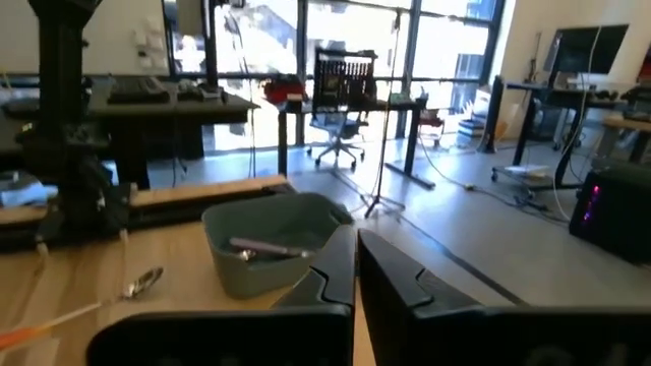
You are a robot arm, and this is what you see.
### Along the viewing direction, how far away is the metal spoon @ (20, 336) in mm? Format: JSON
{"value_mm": 358}

